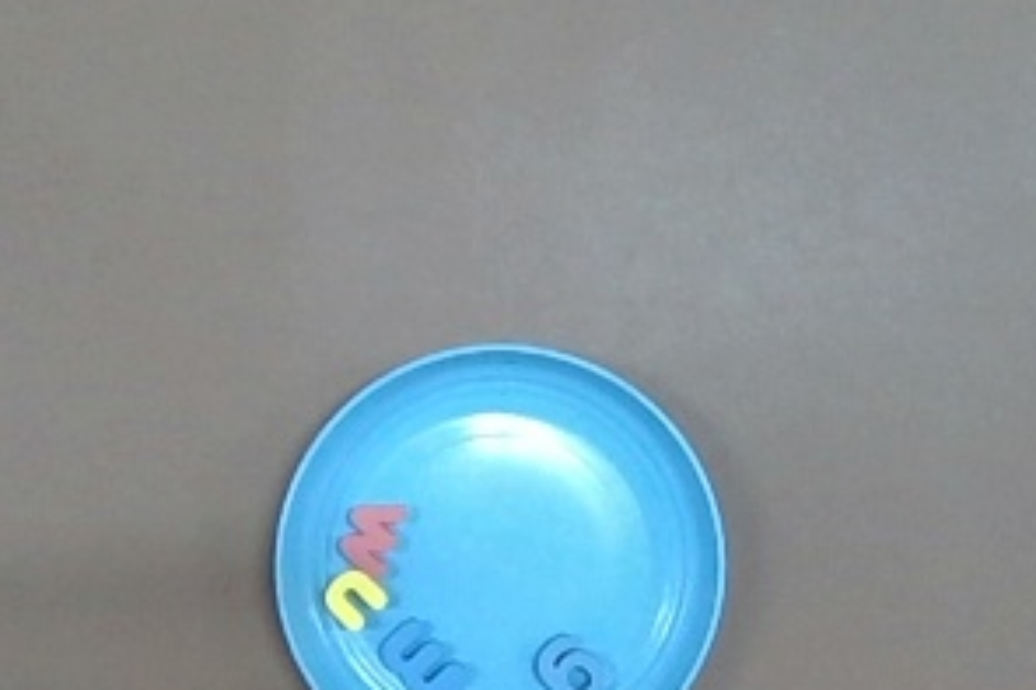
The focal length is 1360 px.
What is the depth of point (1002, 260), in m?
0.600
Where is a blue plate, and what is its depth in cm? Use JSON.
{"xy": [502, 534], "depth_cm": 61.2}
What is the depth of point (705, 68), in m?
0.593
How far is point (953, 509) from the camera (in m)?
0.612
